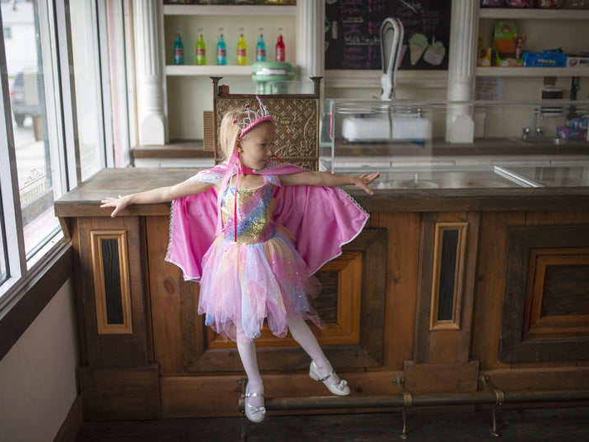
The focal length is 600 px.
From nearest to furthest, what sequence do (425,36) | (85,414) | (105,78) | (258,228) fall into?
(258,228), (85,414), (105,78), (425,36)

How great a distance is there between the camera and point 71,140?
7.71 ft

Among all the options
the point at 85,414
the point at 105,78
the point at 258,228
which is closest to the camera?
the point at 258,228

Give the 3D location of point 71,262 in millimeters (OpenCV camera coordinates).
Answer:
(-765, 144, 2080)

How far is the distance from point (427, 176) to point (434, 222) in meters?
0.40

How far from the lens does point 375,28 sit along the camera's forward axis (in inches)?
168

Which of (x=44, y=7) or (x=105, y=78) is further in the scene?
(x=105, y=78)

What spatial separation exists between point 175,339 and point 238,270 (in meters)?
0.51

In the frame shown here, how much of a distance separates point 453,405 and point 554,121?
4.02 ft

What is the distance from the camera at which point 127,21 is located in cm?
401

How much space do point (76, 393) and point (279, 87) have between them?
53.8 inches

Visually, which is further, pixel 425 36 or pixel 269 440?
pixel 425 36

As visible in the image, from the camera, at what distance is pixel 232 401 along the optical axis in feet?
7.40

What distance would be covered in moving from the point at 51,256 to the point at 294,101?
0.98 metres

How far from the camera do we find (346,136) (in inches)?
97.2

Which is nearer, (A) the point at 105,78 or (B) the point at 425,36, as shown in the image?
(A) the point at 105,78

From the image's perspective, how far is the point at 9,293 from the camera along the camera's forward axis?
1645 millimetres

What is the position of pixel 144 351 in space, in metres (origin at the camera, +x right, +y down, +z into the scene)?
(-0.53, 0.46, 2.16)

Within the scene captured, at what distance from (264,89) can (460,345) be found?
1.24 metres

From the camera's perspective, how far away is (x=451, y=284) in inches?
85.4

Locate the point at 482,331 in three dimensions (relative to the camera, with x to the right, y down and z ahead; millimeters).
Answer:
(700, 410, 2252)

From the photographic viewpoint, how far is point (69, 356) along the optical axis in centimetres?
209

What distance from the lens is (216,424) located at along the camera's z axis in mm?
2221
